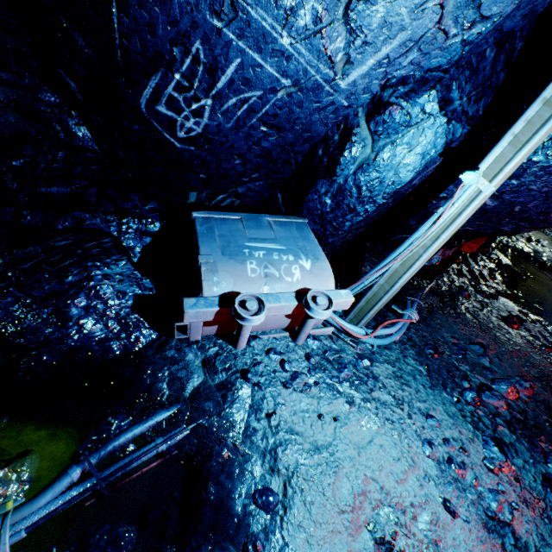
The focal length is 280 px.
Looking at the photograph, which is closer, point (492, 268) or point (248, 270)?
point (248, 270)

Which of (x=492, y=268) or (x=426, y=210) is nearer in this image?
(x=426, y=210)

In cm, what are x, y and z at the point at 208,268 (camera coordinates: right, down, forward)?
(-59, -6, 241)

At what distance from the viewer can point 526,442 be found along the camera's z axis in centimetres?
287

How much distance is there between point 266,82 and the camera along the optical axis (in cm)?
217

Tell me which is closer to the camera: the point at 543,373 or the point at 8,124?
the point at 8,124

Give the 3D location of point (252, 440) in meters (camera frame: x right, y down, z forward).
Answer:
(-0.18, 1.23, 2.07)

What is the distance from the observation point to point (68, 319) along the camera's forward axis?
218 centimetres

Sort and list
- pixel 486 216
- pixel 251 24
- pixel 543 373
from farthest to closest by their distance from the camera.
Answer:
pixel 543 373
pixel 486 216
pixel 251 24

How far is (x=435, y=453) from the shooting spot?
2.44m

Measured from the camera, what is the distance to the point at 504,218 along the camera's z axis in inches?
128

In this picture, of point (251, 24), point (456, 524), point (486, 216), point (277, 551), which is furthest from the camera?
point (486, 216)

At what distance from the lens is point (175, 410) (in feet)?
6.86

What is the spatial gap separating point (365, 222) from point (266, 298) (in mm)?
1692

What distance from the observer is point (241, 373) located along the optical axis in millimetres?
2410

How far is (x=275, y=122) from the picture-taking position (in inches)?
100

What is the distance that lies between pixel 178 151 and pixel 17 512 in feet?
9.53

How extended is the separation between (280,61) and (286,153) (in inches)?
38.4

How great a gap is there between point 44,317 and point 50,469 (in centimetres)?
106

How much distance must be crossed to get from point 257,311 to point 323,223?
5.14 feet

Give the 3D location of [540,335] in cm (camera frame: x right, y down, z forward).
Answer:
(488, 111, 509)

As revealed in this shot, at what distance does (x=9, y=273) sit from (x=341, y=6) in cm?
307

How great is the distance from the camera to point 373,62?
2.08 metres
